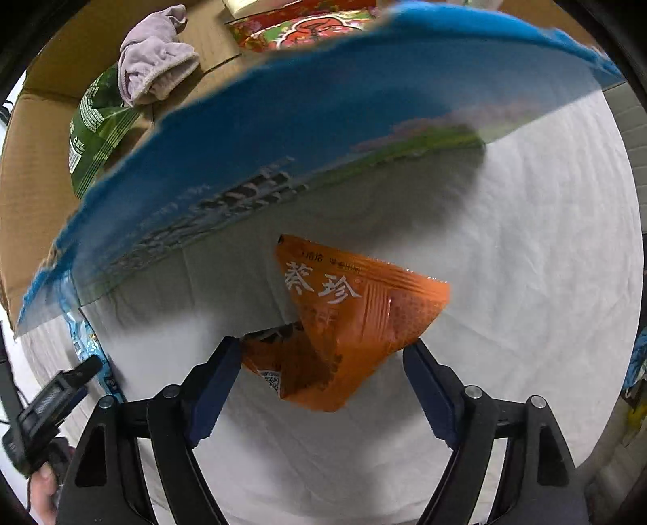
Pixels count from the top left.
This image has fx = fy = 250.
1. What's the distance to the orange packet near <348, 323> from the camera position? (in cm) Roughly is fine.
9
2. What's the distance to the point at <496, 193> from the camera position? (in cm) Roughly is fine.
11
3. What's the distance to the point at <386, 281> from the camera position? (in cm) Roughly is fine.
9
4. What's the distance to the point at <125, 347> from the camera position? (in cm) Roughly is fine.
17
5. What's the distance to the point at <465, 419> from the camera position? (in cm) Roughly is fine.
6
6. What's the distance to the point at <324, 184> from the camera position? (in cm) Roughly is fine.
12
